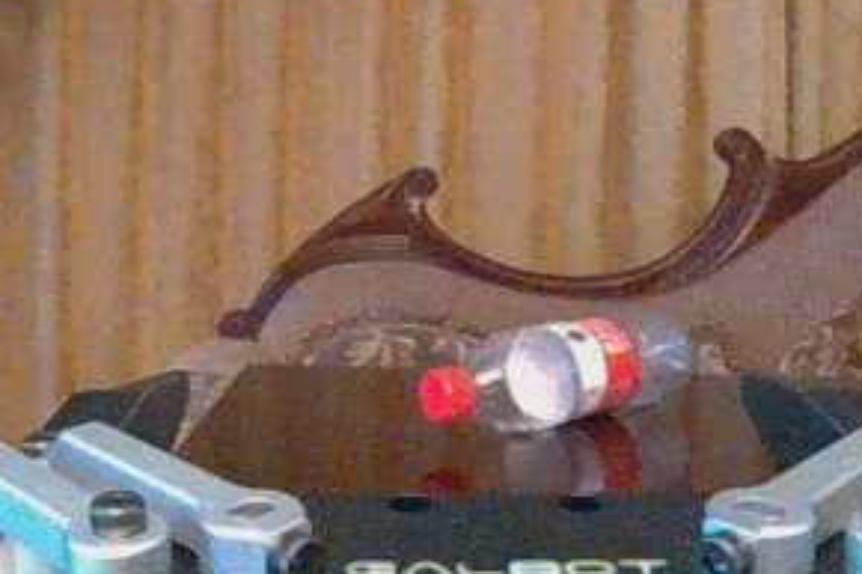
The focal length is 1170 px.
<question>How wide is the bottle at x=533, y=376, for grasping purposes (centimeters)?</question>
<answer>5.8</answer>
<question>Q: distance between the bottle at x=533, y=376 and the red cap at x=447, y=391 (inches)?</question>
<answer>3.0</answer>
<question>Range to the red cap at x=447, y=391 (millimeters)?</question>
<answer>677</answer>
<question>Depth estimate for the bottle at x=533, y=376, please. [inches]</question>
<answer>28.8</answer>
